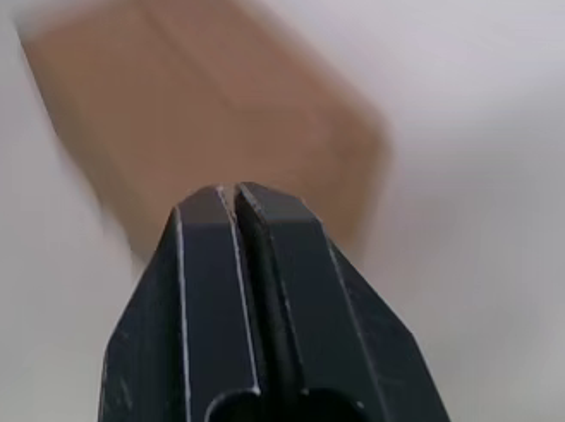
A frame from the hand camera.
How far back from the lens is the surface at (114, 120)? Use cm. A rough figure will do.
The surface at (114, 120) sits about 19cm away.
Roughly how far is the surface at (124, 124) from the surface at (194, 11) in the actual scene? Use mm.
Roughly 47mm.
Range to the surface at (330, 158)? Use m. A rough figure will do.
Close to 0.18m.
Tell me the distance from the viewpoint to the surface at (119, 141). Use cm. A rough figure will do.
Somewhere near 19cm.
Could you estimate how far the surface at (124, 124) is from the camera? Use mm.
Around 192mm.
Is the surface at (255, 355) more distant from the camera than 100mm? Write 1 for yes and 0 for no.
0
